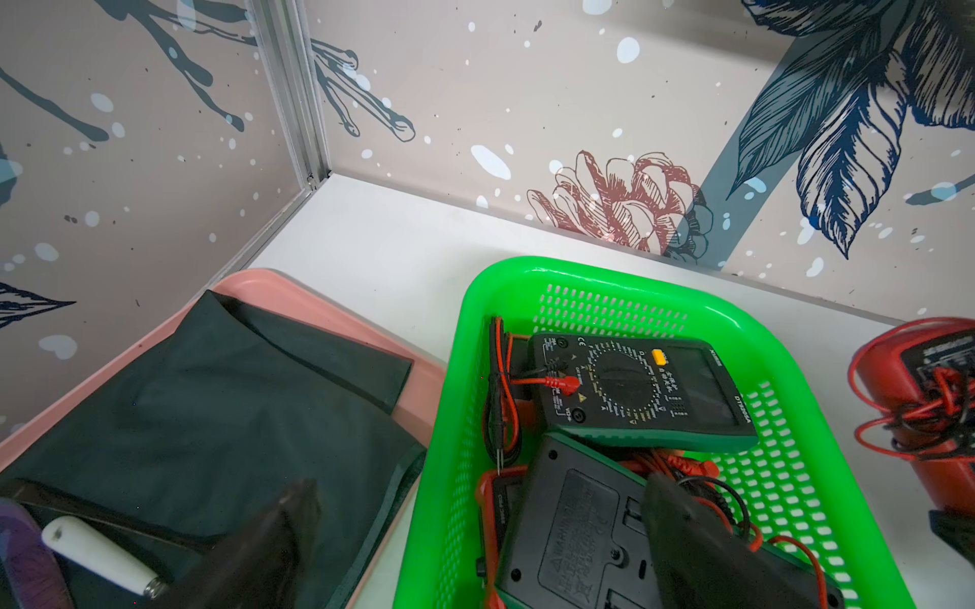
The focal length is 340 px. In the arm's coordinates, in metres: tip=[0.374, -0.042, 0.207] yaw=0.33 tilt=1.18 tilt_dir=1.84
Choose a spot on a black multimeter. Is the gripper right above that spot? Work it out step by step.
Black multimeter: pixel (658, 394)
Spot straight below the gripper: (450, 547)
Gap right in the picture ≈ 0.149 m
Gap up in the picture ≈ 0.090 m
Picture right, in the arm's axes = (cos(yaw), sin(yaw)) = (cos(0.33), sin(0.33)) = (0.946, 0.324)
Picture up, in the arm's axes = (-sin(yaw), cos(yaw)) = (-0.324, 0.946)
Move = gap right × picture right + gap up × picture up = 0.149 × (0.946, 0.324) + 0.090 × (-0.324, 0.946) = (0.112, 0.133) m
New position = tip + move = (0.374, -0.042) + (0.112, 0.133) = (0.486, 0.091) m
Distance to move = √(0.112² + 0.133²) = 0.174 m
Lined up (within 0.02 m)? 0.174 ≥ 0.02, so no
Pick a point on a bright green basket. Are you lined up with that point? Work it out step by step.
Bright green basket: pixel (790, 476)
Spot straight below the gripper: (450, 547)
Gap right in the picture ≈ 0.236 m
Gap up in the picture ≈ 0.042 m
Picture right, in the arm's axes = (cos(yaw), sin(yaw)) = (cos(0.33), sin(0.33)) = (0.946, 0.324)
Picture up, in the arm's axes = (-sin(yaw), cos(yaw)) = (-0.324, 0.946)
Move = gap right × picture right + gap up × picture up = 0.236 × (0.946, 0.324) + 0.042 × (-0.324, 0.946) = (0.210, 0.116) m
New position = tip + move = (0.374, -0.042) + (0.210, 0.116) = (0.584, 0.074) m
Distance to move = √(0.210² + 0.116²) = 0.240 m
Lined up (within 0.02 m)? 0.240 ≥ 0.02, so no
